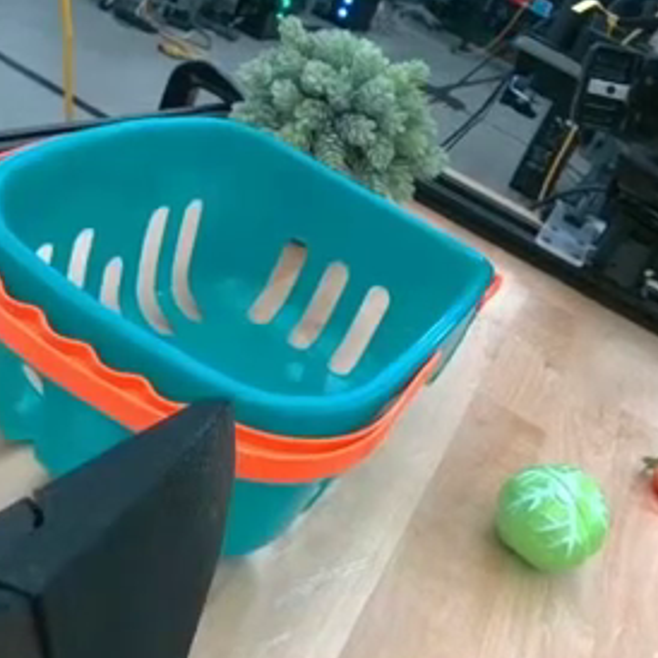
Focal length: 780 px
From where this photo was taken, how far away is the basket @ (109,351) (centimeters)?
22.2 cm
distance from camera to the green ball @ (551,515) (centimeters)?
34.0 cm
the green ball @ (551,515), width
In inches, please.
1.9 in
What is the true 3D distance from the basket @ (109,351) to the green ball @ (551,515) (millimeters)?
207 mm
